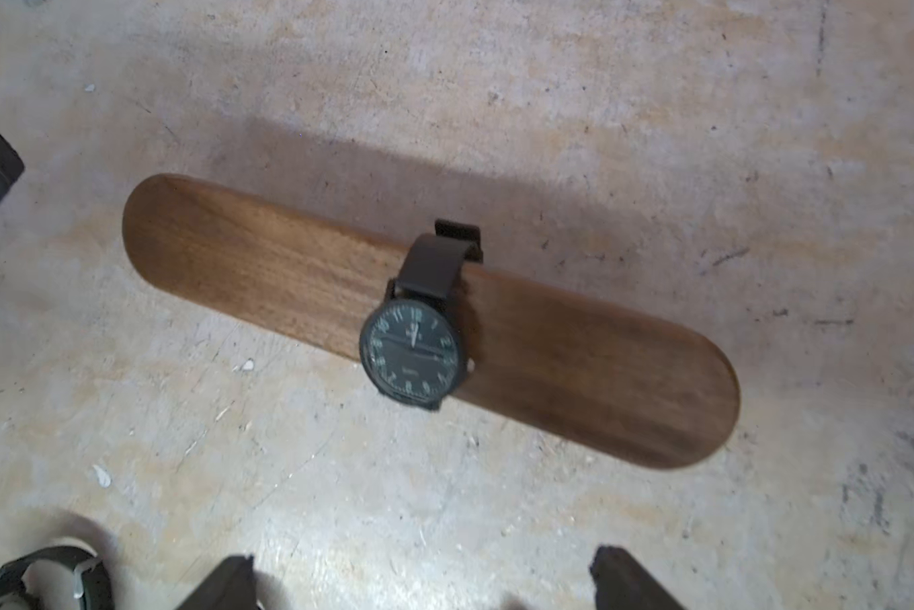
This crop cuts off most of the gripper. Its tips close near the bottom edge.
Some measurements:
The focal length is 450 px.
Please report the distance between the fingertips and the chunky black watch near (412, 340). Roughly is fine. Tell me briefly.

Roughly 8 cm.

